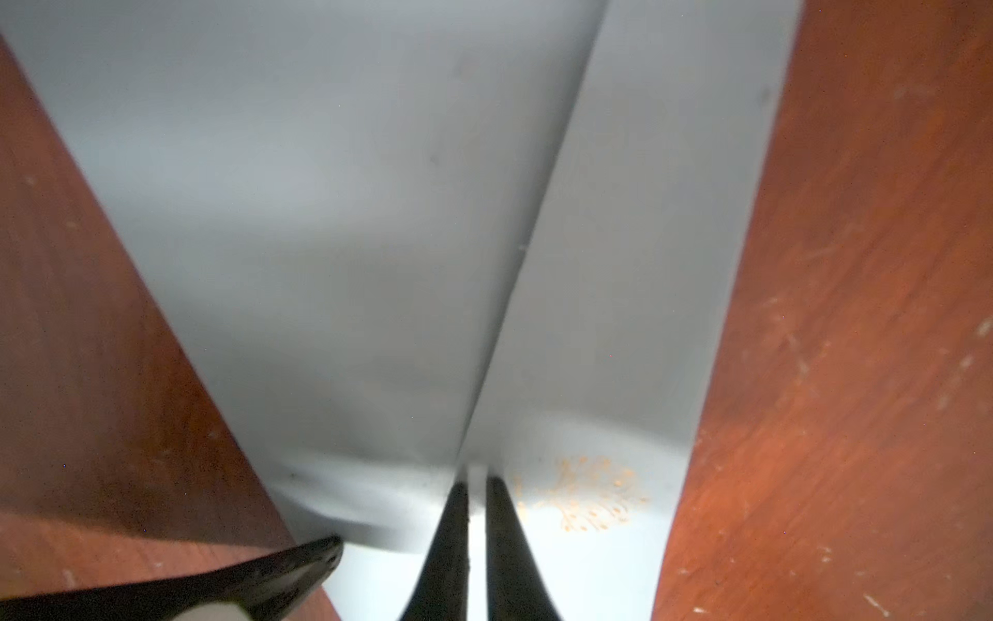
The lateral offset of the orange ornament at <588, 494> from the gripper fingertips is 0.031 metres right.
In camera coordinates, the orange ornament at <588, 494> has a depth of 0.091 metres.
